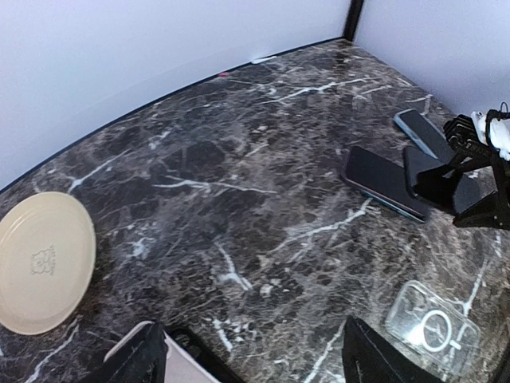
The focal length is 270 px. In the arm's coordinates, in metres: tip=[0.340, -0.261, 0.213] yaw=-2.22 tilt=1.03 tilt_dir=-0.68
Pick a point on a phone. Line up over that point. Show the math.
Phone: pixel (379, 179)
Where the gripper would land: (245, 351)
Error right in the image ≈ 0.194 m
Error up in the image ≈ 0.215 m
Image right, in the arm's axes = (cos(yaw), sin(yaw)) = (cos(-2.22), sin(-2.22)) = (-0.605, -0.797)
Image up, in the arm's axes = (-sin(yaw), cos(yaw)) = (0.797, -0.605)
Move = error right * image right + error up * image up = 0.194 * (-0.605, -0.797) + 0.215 * (0.797, -0.605) = (0.054, -0.285) m
Target = tip + move = (0.340, -0.261) + (0.054, -0.285) = (0.394, -0.546) m
Length of the move = sqrt(0.054^2 + (-0.285)^2) = 0.290 m
Already lined up (within 0.02 m)? 0.290 >= 0.02, so no
